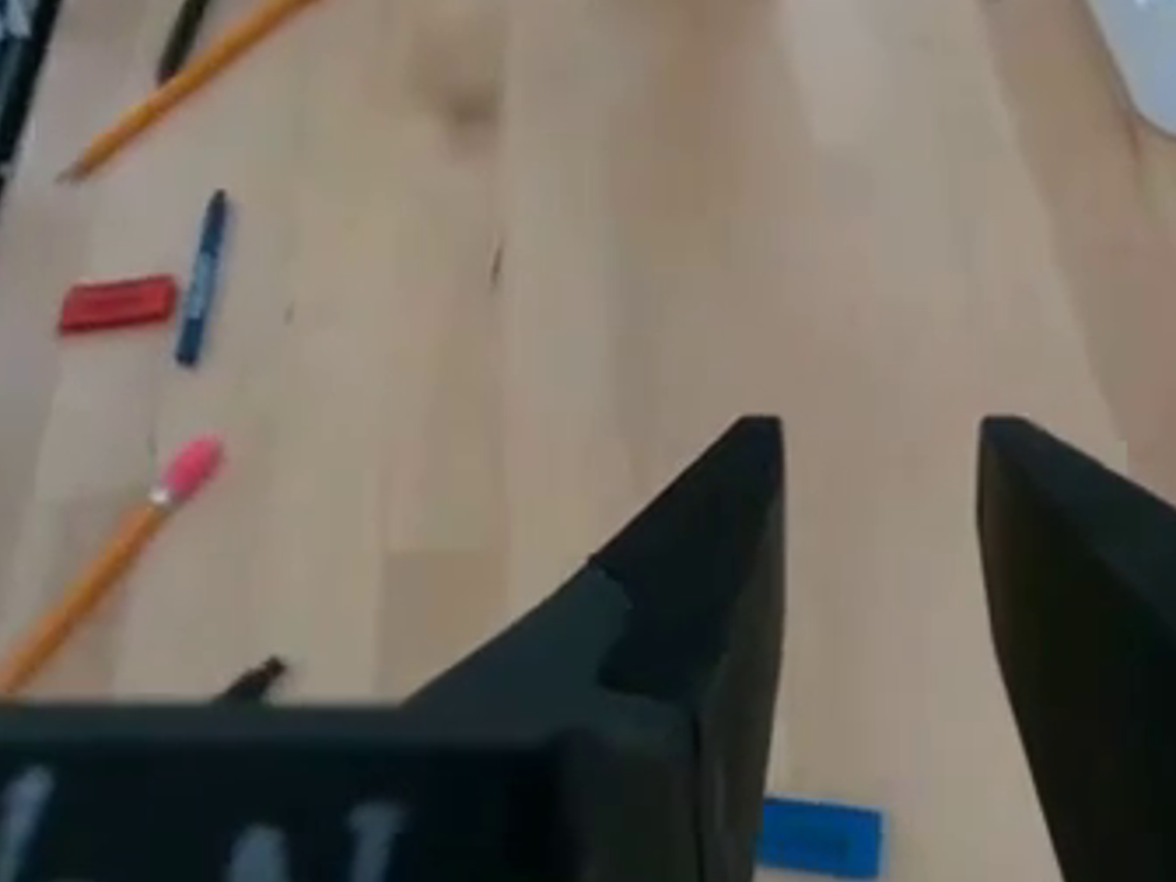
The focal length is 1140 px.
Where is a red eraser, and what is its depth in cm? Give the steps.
Position in the image: (127, 302)
Opposite edges: (62, 311), (176, 296)
Apparent size = sqrt((176 - 62)**2 + (311 - 296)**2) = 115 px
True size ~ 5.0 cm
Distance from the camera = focal length * true size / apparent size = 1140 * 5.0 / 115 = 49.6 cm
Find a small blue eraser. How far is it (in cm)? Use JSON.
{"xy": [820, 834], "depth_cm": 36.1}
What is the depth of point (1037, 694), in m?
0.090
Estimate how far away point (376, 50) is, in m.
0.569
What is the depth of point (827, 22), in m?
0.567
